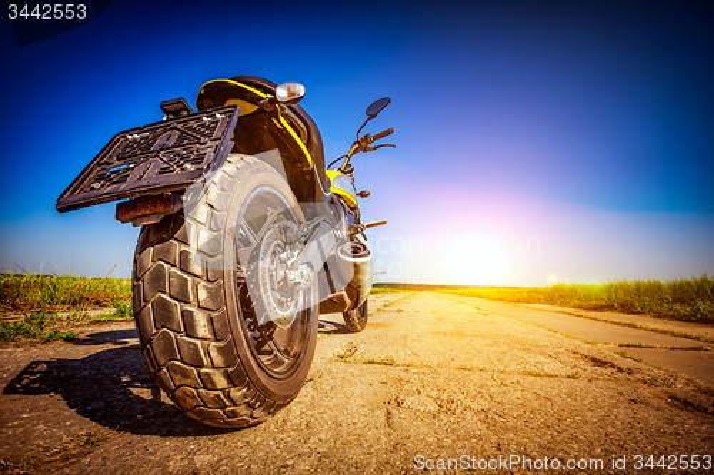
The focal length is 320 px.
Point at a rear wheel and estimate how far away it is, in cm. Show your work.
Pixel: (227, 297)
Opposite edges: (224, 425), (233, 154)
Size in the image = √((233 − 224)² + (425 − 154)²) = 271 px
True size ≈ 60.0 cm
Depth = focal length × true size ÷ size in the image = 320 × 60.0 ÷ 271 = 70.8 cm
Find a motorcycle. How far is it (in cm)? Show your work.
Pixel: (236, 244)
Opposite edges: (227, 82), (244, 424)
Size in the image = √((244 − 227)² + (424 − 82)²) = 342 px
True size ≈ 82.6 cm
Depth = focal length × true size ÷ size in the image = 320 × 82.6 ÷ 342 = 77.3 cm
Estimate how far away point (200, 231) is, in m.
0.708
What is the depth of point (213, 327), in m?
0.676
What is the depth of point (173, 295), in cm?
67.6
